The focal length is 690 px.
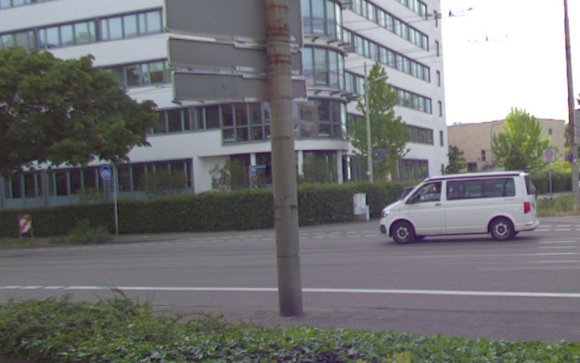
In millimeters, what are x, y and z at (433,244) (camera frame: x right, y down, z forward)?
(4207, 1805, 20022)

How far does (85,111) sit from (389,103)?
54.8 feet

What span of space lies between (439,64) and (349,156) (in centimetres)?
2641

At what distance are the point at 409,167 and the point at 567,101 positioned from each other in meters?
33.7

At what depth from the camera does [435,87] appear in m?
70.9

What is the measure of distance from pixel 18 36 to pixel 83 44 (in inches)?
211

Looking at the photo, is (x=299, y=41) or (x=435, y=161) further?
(x=435, y=161)

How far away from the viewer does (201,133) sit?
44.5 metres

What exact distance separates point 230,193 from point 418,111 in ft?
116

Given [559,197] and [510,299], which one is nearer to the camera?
[510,299]

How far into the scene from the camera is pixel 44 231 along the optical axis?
130 feet

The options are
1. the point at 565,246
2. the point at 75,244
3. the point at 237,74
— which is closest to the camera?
the point at 237,74

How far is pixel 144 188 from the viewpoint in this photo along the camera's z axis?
43.3 m

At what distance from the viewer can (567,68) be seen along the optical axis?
2871cm

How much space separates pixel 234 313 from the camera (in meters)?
10.5

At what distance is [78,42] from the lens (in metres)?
49.2

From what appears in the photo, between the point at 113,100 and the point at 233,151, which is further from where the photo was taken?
the point at 233,151

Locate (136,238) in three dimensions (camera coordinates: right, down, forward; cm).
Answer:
(-724, 270, 3599)

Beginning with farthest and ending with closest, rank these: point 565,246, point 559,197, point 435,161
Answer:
1. point 435,161
2. point 559,197
3. point 565,246

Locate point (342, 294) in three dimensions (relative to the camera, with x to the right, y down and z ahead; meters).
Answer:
(0.91, 1.89, 11.97)

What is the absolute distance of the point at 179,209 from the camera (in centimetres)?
3499

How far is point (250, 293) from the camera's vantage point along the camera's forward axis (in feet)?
42.7

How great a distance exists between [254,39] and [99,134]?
24528mm
